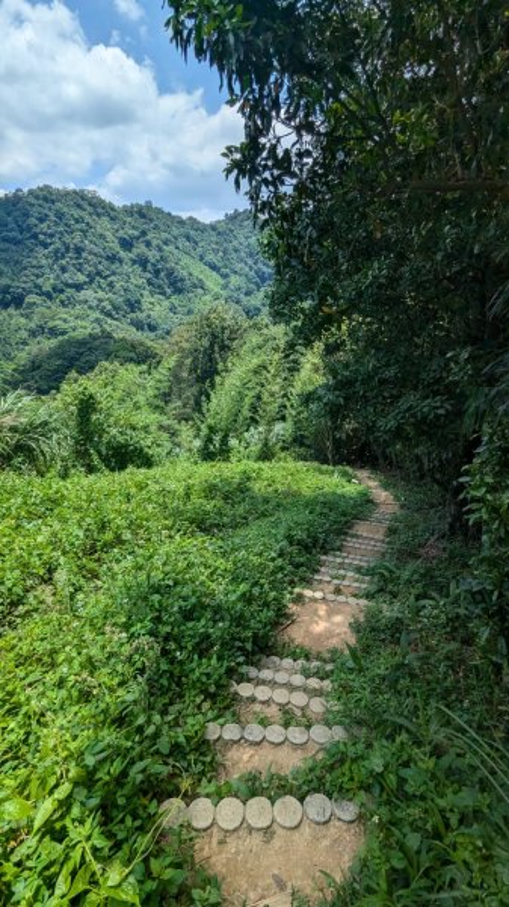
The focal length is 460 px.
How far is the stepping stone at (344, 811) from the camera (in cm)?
192.5
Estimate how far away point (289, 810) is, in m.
1.918
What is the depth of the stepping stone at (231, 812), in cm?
190.9
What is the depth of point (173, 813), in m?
1.878
